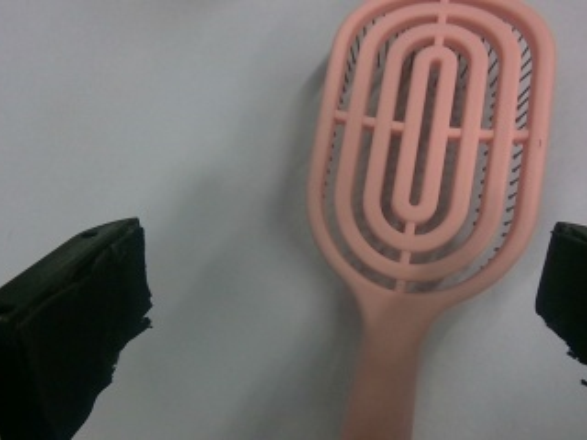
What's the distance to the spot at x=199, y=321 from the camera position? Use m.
0.174
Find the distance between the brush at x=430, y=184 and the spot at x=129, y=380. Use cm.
15.1
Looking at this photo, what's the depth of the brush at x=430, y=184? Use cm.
12.8
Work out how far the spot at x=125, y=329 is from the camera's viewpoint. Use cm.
8.0
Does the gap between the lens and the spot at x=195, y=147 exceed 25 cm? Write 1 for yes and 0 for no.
0
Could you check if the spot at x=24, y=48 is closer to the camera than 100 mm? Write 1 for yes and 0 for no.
0
